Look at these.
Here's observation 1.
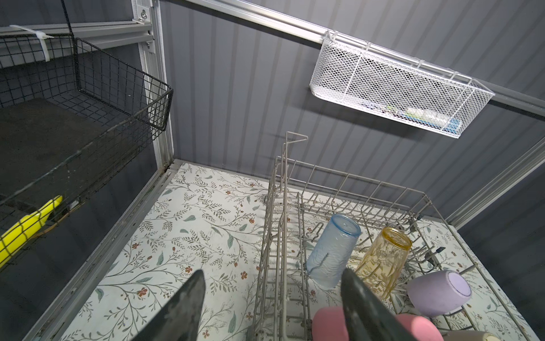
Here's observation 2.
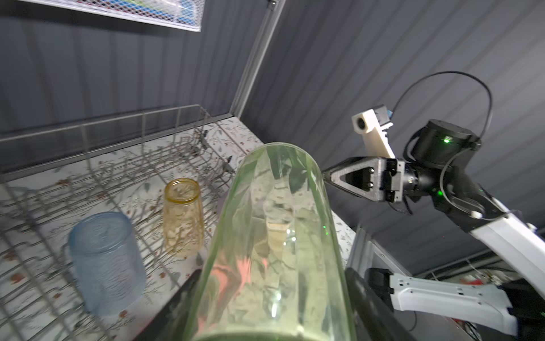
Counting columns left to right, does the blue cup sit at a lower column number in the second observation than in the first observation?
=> Yes
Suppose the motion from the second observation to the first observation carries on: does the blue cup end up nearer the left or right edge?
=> Right
